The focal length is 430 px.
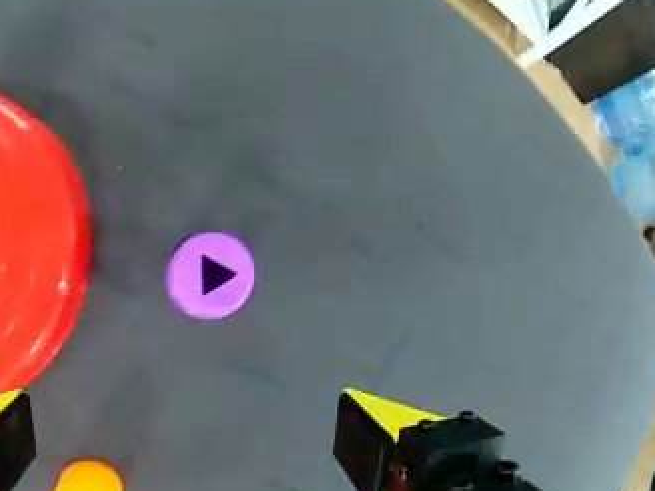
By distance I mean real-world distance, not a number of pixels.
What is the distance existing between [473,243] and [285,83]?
0.147 m

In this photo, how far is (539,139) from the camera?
29.7 centimetres

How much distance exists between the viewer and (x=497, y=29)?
52.18 inches

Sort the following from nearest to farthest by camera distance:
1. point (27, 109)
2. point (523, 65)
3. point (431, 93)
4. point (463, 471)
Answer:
point (463, 471) < point (27, 109) < point (431, 93) < point (523, 65)

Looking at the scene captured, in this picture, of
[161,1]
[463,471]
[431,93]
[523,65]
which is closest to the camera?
[463,471]

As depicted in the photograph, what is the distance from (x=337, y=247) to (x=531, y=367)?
17.1 centimetres

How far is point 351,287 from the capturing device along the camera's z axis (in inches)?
8.78

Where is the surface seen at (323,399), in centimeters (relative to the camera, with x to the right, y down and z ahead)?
(0.1, 7.9, 21.0)

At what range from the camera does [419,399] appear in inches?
9.09

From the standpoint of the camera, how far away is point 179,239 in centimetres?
19.4

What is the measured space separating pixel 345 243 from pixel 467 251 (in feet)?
0.275

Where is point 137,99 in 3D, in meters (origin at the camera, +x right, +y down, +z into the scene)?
(-0.095, -0.078, 0.195)

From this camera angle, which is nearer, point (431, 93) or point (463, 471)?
point (463, 471)

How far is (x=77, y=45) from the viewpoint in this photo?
18.6 cm

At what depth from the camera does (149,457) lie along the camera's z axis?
0.575 ft

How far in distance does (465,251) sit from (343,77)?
0.413 feet

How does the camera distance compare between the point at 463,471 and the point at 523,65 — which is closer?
the point at 463,471

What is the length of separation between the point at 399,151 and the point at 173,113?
0.130 meters

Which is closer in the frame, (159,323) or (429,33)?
(159,323)

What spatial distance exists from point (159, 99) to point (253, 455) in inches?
7.54

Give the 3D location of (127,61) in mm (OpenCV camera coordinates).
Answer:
(-102, -102, 196)

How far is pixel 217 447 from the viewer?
0.618 ft

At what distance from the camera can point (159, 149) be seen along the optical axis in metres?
0.196
